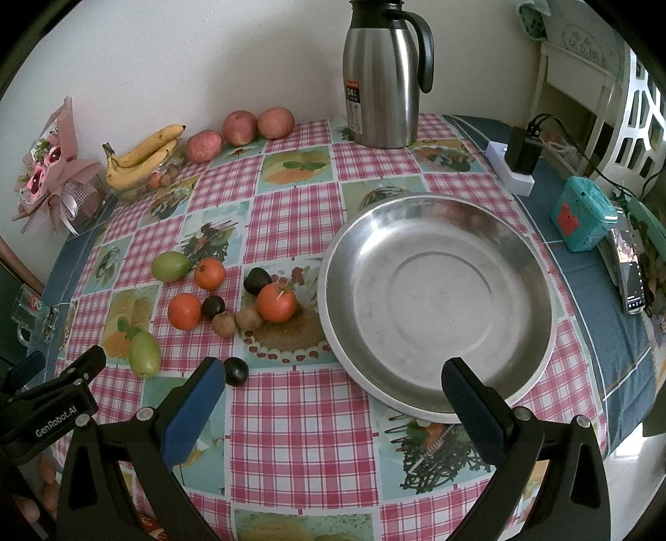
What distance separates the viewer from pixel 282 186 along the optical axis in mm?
357

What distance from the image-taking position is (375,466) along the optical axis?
6.50 inches

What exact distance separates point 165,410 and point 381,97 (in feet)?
1.431

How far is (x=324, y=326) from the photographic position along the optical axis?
0.203m

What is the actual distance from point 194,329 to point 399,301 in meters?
0.222

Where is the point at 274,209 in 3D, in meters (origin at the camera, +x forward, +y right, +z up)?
(0.332, -0.079, 0.104)

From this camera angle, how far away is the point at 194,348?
0.789 feet

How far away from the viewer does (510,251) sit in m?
0.234

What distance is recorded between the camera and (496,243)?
0.811 ft

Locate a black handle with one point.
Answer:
(427,57)

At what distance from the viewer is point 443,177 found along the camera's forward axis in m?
0.332

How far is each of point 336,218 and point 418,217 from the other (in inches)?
3.96

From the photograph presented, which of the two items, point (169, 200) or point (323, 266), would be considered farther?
point (169, 200)

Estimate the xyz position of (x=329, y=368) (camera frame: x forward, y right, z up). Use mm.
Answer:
(218, -2, -73)

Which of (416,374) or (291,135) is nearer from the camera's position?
(416,374)

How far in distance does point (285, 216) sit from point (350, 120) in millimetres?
228

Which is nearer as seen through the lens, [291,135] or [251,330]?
[251,330]

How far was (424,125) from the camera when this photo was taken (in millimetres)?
430
